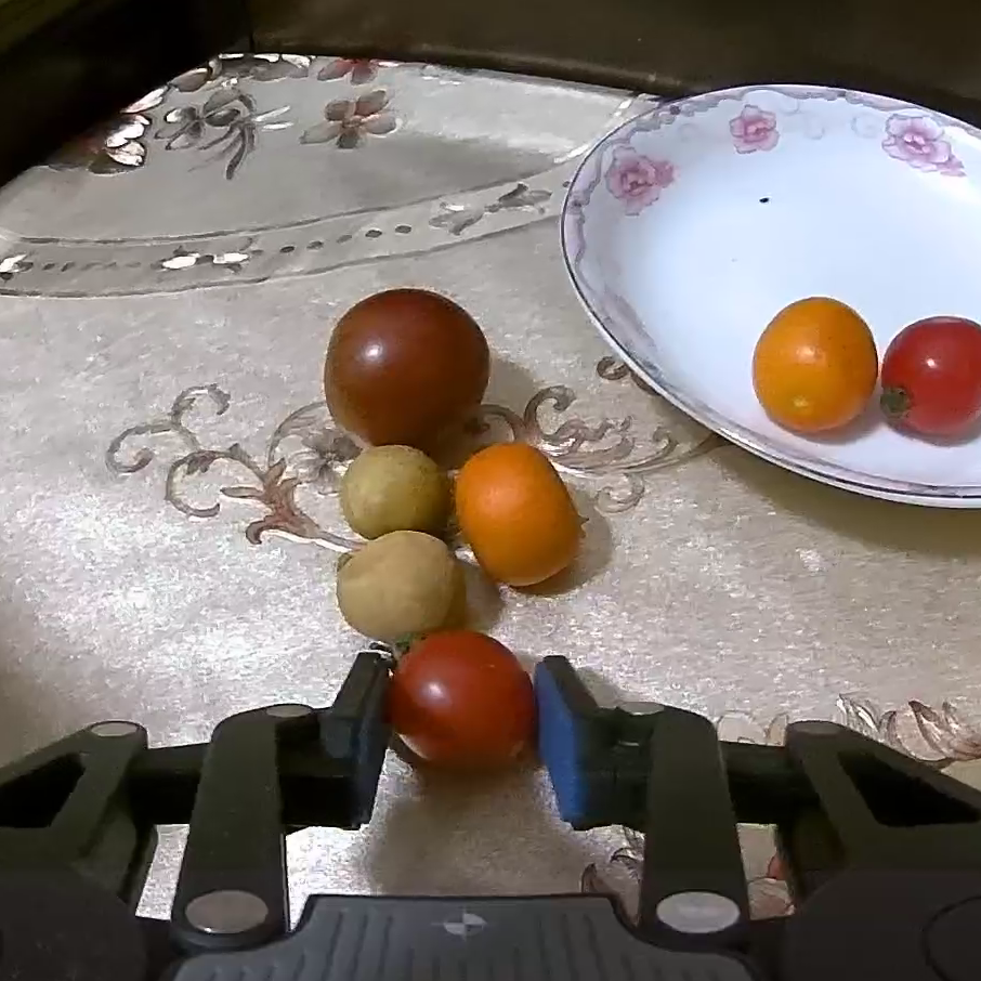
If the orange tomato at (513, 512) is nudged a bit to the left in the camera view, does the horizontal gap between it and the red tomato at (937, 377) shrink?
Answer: no
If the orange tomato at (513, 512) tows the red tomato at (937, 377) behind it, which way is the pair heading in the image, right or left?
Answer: left
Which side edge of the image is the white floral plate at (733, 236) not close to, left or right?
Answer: left
